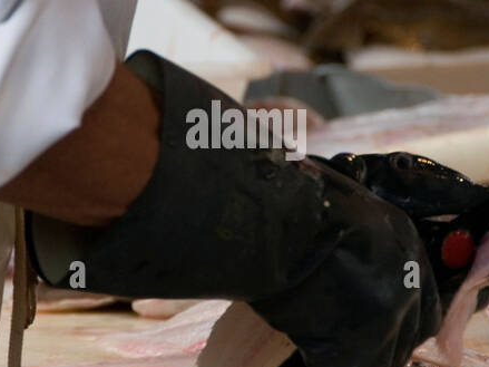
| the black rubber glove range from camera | 1.37 meters. |
